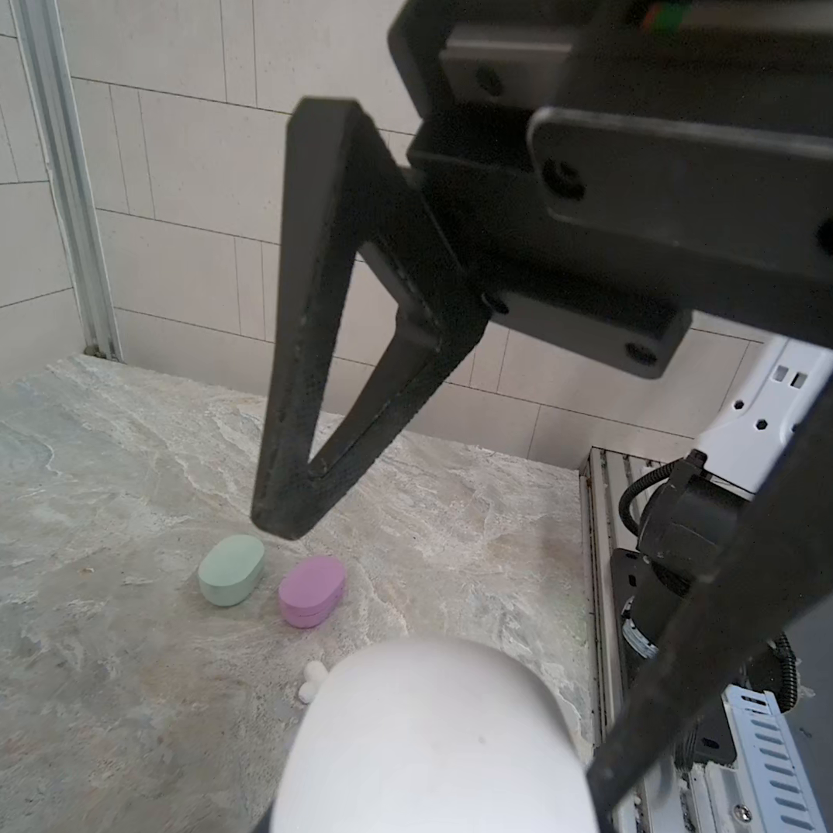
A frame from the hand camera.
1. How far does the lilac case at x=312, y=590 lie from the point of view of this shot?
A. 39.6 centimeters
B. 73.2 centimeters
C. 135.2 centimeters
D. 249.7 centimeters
A
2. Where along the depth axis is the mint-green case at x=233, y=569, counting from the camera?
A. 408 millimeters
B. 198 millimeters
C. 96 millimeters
A
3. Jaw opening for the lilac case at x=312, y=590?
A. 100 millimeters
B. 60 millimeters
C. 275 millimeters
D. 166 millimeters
B
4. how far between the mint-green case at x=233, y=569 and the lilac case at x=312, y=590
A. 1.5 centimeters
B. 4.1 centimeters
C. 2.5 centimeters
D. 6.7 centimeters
D
